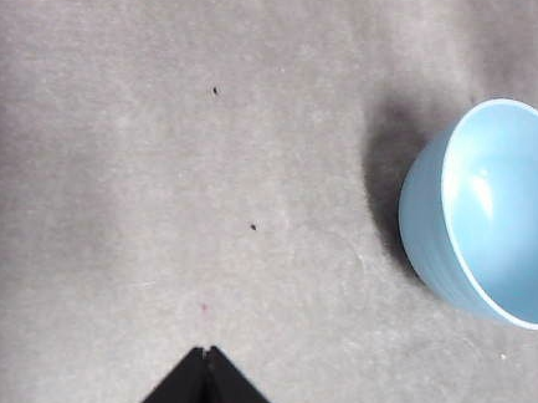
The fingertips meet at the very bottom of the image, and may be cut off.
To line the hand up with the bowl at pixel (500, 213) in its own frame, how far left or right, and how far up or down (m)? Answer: right 0.178 and down 0.028
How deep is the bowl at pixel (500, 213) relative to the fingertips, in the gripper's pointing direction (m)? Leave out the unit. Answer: 0.224
